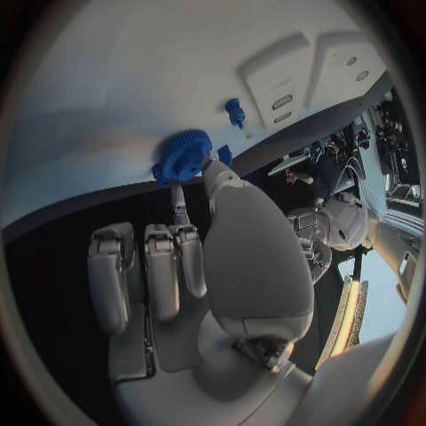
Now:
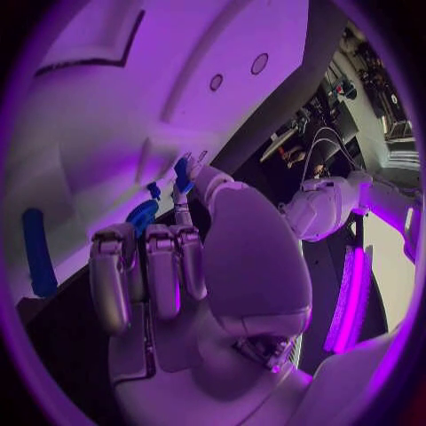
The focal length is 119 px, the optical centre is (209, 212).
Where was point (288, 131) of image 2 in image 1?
[301, 156]
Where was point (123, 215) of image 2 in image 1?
[169, 125]
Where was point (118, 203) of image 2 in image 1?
[191, 82]
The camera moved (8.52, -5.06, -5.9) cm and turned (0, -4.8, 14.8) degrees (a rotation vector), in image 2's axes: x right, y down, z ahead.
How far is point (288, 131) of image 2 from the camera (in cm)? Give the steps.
Same point in image 1: (301, 156)
Lens distortion: too large to triangulate
Depth ≈ 106.0 cm
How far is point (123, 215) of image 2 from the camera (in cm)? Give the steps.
Same point in image 1: (169, 125)
Lens distortion: too large to triangulate
Depth ≈ 14.7 cm
